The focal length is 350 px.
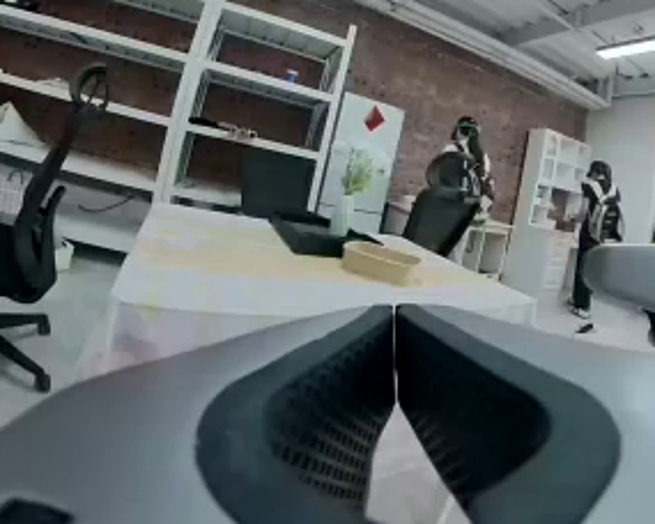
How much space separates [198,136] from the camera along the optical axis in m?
2.604

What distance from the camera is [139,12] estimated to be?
2.194 m

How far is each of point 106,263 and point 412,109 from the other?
2873 millimetres

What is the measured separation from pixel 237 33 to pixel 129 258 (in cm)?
261.7

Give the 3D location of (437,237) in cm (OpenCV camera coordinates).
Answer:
(48.1, -9.1, 149.5)

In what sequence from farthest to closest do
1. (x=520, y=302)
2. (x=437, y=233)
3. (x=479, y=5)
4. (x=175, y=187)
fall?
(x=479, y=5), (x=175, y=187), (x=437, y=233), (x=520, y=302)

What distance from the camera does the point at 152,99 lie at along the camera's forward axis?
247.3 centimetres

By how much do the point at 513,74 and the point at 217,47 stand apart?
128.63 inches

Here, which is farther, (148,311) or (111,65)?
(111,65)

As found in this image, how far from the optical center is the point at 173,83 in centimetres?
246.5

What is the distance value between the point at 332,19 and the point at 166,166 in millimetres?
1932

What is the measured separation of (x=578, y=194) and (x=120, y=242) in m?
4.784

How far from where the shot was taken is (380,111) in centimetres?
236.5

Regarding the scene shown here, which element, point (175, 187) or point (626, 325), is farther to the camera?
point (626, 325)

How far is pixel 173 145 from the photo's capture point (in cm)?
205.8

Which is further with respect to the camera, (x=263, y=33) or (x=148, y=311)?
(x=263, y=33)

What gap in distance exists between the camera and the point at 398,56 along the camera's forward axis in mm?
2847

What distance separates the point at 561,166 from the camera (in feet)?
11.216

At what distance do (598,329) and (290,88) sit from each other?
324.6 cm

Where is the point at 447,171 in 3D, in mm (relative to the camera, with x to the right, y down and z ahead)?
(482, -352, 1317)

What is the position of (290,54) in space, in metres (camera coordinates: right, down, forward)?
(-0.372, -1.715, 2.585)

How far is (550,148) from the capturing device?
3.278m

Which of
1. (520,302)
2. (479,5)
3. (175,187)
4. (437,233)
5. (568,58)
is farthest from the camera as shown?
(568,58)
